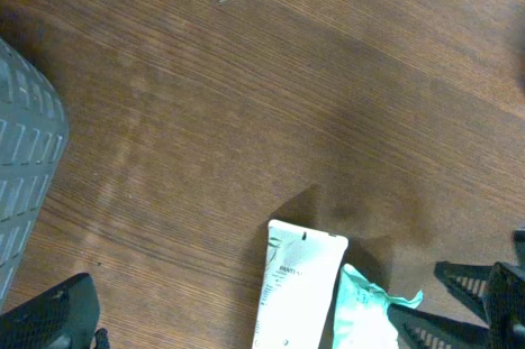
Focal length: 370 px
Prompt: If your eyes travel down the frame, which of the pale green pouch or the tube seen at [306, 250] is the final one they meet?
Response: the pale green pouch

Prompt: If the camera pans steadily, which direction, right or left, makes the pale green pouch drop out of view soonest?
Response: left

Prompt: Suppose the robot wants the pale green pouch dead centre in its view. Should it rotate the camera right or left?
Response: right

